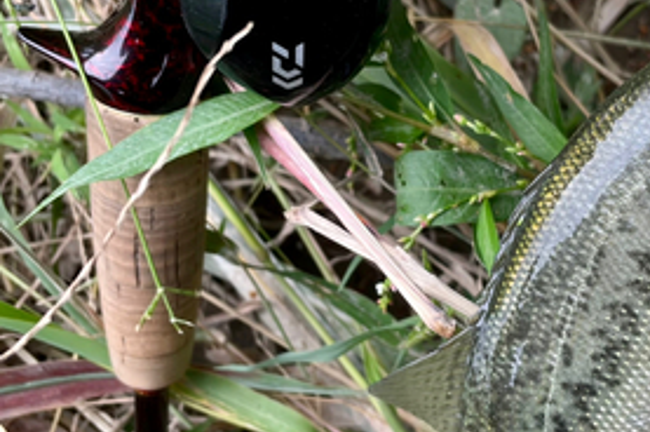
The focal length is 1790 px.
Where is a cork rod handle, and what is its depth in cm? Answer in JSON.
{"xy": [132, 257], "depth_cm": 36.9}
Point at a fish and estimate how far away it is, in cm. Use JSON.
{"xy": [625, 315], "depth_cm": 32.6}
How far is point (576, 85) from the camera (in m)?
0.455
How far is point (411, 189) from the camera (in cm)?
36.5
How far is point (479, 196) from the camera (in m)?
0.368
